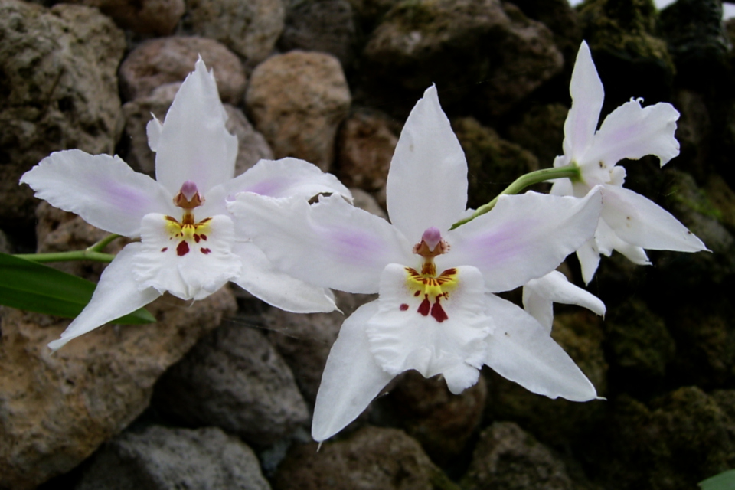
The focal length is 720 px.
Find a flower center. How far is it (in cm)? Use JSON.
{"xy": [430, 277], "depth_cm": 15.2}
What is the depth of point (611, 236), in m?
0.176
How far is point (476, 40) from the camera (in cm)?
33.1
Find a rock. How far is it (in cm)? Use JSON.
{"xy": [234, 387], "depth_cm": 26.7}
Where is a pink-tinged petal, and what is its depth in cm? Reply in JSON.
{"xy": [321, 240], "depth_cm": 14.1}
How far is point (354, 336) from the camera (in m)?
0.145
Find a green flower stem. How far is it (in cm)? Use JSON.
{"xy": [523, 184], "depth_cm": 16.7}
